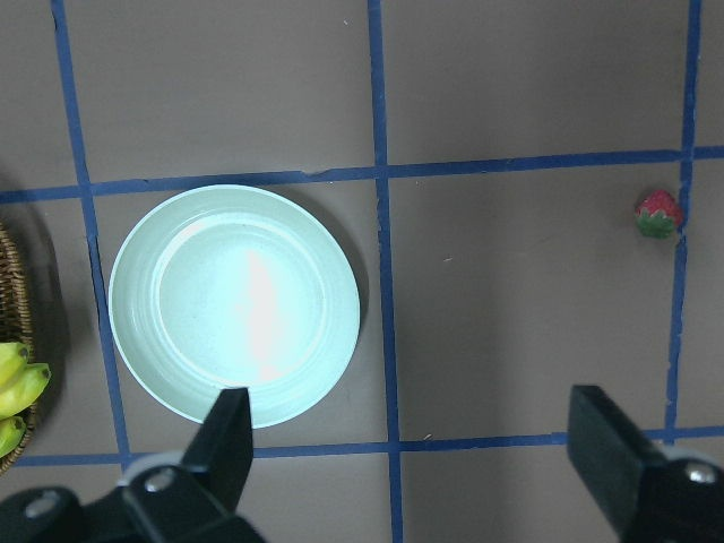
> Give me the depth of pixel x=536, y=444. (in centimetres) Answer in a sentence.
Looking through the camera, pixel x=536, y=444 is about 46.2 centimetres away.
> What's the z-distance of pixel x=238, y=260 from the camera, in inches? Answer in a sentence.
The range from the camera to pixel x=238, y=260 is 16.9 inches.
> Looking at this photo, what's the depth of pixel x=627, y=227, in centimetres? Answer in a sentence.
Along the camera's viewing axis, pixel x=627, y=227 is 42.5 centimetres out.
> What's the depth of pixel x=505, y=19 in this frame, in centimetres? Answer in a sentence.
The range from the camera to pixel x=505, y=19 is 39.7 centimetres.
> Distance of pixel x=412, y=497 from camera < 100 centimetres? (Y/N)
Y
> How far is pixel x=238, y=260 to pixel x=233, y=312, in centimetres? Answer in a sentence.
The straight-line distance between pixel x=238, y=260 and pixel x=233, y=312 is 4.4 centimetres.
